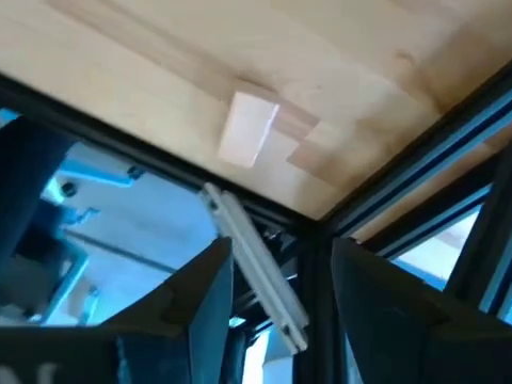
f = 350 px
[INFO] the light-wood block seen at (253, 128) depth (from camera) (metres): 0.24
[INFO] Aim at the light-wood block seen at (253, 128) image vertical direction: up
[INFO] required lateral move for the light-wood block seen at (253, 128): left
